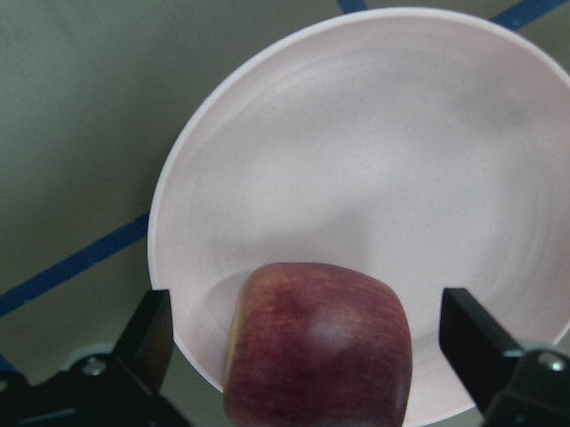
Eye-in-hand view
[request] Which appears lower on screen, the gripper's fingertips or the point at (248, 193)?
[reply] The gripper's fingertips.
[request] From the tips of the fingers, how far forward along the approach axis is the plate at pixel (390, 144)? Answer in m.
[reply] 0.05 metres.
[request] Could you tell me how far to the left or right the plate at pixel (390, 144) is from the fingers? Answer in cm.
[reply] Right: 4 centimetres.
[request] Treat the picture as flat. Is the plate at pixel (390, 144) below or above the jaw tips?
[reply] Above.
